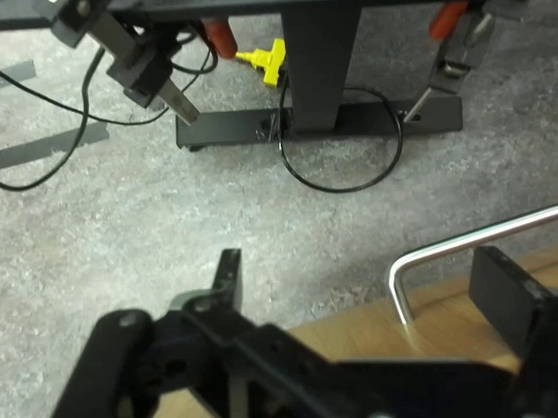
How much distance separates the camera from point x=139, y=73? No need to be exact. approx. 29 centimeters
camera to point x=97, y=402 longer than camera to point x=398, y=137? no
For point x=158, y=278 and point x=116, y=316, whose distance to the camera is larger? point x=158, y=278
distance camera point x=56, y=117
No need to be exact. approx. 104 centimeters
